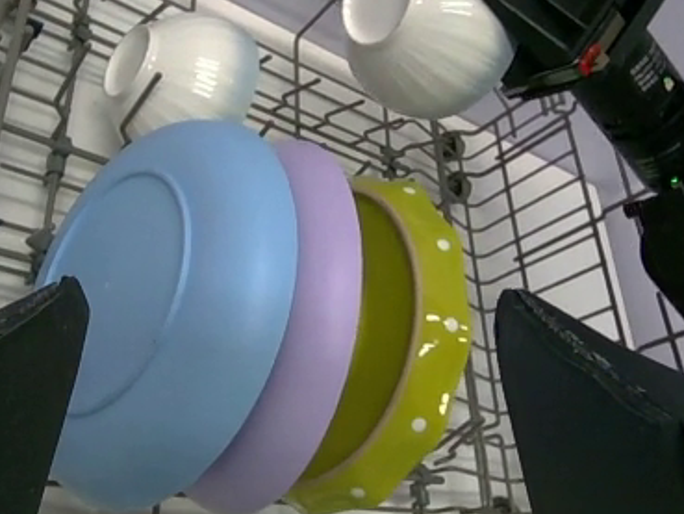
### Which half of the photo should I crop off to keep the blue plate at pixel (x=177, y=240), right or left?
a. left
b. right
b

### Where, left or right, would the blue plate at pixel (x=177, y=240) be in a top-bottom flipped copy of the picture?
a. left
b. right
a

